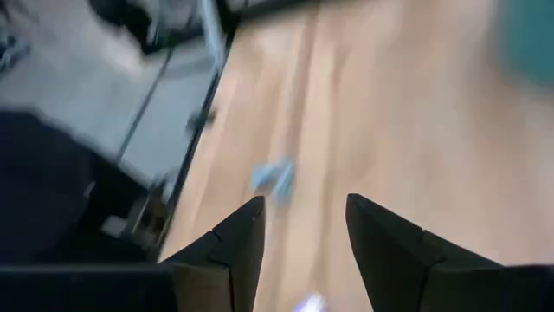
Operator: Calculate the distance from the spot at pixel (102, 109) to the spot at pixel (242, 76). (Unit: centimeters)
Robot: ~261.0 centimeters
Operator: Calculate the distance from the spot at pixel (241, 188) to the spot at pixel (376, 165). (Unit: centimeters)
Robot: ~17.6 centimeters
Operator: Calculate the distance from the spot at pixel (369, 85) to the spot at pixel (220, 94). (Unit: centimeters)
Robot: ~26.7 centimeters
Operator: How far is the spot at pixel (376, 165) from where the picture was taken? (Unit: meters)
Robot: ~0.314 meters
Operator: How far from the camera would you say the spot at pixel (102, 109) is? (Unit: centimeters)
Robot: ~257.6 centimeters
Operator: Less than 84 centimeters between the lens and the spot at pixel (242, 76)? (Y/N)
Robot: Y
